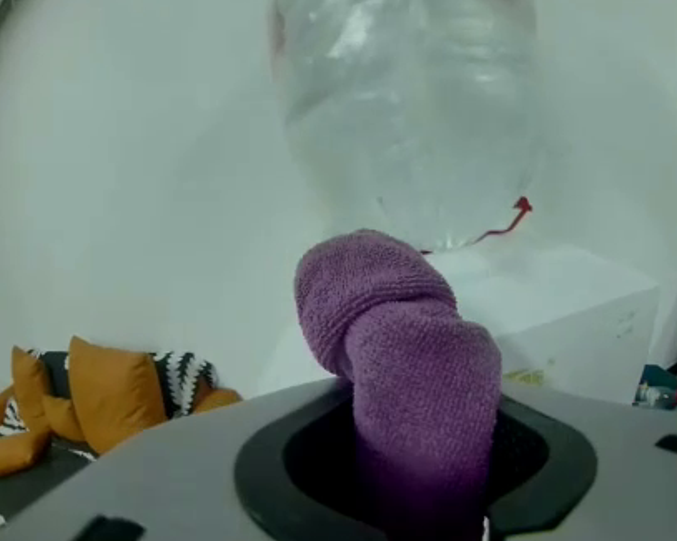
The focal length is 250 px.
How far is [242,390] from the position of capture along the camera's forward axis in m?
0.671

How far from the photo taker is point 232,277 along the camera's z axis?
0.569m

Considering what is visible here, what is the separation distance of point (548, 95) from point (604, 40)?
0.917ft

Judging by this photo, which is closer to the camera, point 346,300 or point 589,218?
point 346,300

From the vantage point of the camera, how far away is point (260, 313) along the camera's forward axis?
0.582 metres

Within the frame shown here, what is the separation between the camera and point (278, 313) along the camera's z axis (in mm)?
573

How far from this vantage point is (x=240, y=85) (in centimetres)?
44.6

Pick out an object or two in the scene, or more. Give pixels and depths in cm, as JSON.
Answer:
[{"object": "cloth", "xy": [400, 352], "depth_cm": 6.7}]

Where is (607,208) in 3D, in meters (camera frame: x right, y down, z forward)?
(0.624, -0.135, 0.361)

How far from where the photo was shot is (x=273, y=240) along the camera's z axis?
525 millimetres

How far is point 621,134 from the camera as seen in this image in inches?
11.60

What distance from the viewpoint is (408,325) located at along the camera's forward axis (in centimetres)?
6.8

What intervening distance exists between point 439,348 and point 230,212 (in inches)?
21.50

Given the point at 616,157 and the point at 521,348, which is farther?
the point at 616,157

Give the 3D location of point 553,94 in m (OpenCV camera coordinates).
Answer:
(0.430, -0.375, 0.321)

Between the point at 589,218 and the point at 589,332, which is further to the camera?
the point at 589,218

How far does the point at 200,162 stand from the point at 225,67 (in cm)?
20.8

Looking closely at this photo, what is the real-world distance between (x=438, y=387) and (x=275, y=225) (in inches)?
19.42
